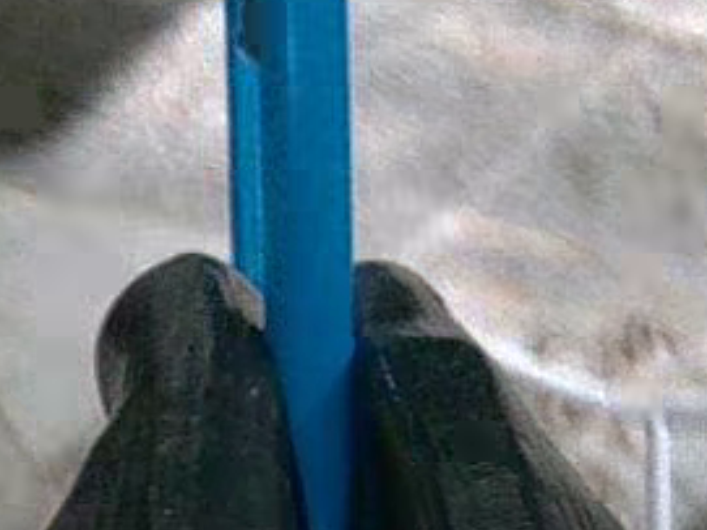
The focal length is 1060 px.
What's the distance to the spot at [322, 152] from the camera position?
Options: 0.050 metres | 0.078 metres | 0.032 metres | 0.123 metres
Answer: 0.078 metres
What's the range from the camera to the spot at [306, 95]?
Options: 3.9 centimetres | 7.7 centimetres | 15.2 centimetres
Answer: 7.7 centimetres
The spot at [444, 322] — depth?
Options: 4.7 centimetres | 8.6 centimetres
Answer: 8.6 centimetres
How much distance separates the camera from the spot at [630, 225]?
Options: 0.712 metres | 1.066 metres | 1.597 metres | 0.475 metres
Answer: 1.066 metres
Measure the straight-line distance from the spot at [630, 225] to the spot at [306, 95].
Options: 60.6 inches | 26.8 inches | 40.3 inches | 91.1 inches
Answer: 40.3 inches
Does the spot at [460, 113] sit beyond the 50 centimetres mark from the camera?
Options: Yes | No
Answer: Yes
